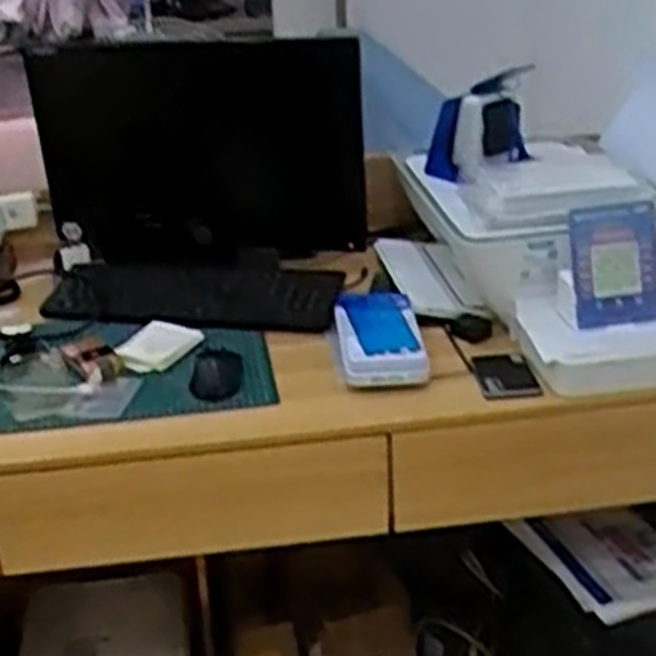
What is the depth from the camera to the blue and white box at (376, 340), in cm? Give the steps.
Edges: (337, 350), (427, 351)
Actual span parallel to the image plane ≈ 11.8 cm
Apparent span = √((427 - 337)² + (351 - 350)²) = 90 px
Focal length ≈ 1030 px
Depth = focal length · actual span / apparent span = 1030 · 11.8 / 90 = 135.0 cm
